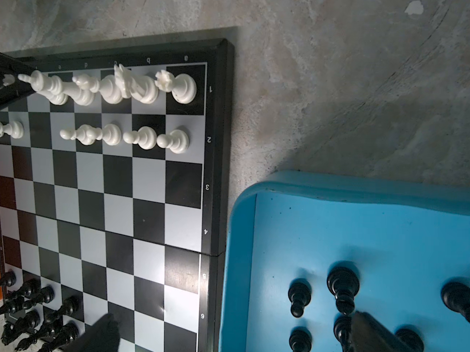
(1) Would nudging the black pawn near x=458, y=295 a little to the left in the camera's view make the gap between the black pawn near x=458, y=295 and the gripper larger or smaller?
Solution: smaller
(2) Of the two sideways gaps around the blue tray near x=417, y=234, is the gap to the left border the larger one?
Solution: yes
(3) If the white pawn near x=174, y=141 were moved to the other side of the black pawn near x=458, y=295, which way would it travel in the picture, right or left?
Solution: right
